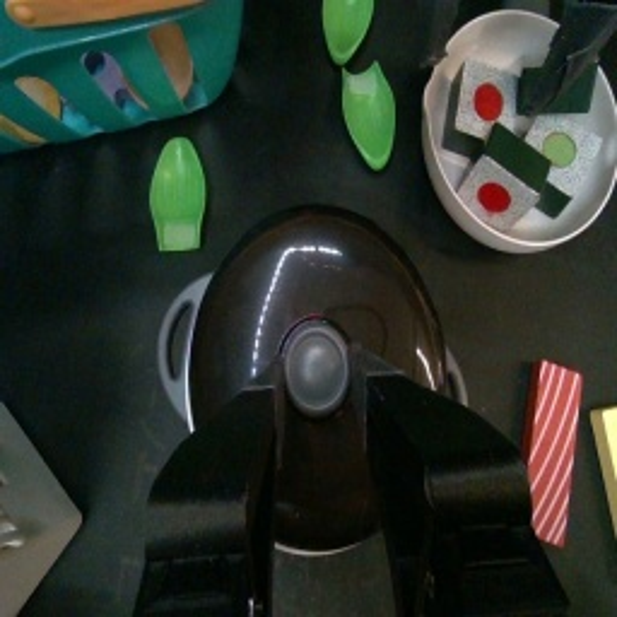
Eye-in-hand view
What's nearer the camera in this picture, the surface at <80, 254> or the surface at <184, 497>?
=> That would be the surface at <184, 497>.
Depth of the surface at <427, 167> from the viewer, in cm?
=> I'd say 23.4 cm.
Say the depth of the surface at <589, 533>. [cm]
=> Somewhere near 21.6 cm.
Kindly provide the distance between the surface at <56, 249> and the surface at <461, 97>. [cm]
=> About 26.1 cm.
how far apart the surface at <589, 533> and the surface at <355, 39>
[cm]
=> Around 26.7 cm, point to point.
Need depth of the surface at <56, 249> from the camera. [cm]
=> Its depth is about 23.3 cm.
